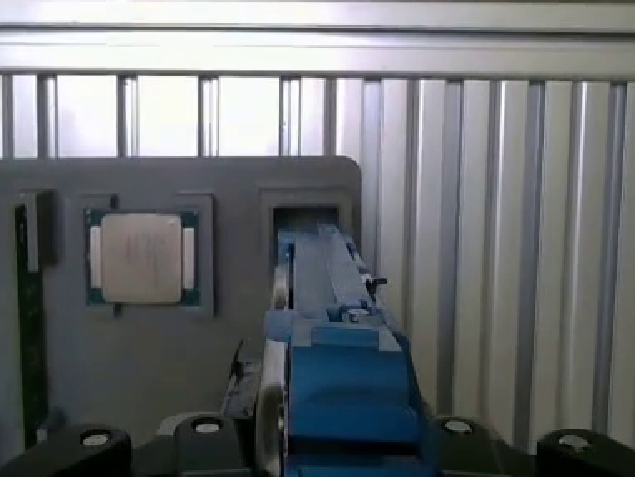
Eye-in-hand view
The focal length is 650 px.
Q1. Give me the range from the camera to the disk seen at x=336, y=409. Round it.
A1. 4 inches

Q2. how much behind the point at x=321, y=413 is the small square CPU chip seen at x=145, y=256
Round it.
A2. 8 inches

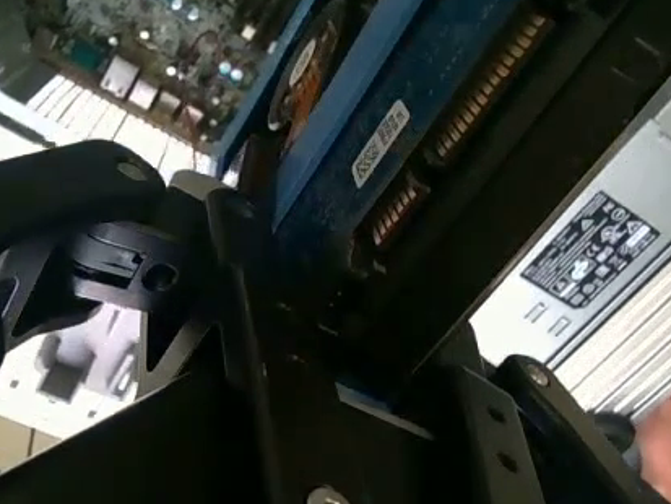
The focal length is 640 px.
Q3. Give me the range from the camera to the disk seen at x=426, y=119. Round it.
A3. 4 inches

Q4. how much behind the point at x=575, y=30 is the point at x=623, y=215
Round it.
A4. 11 inches

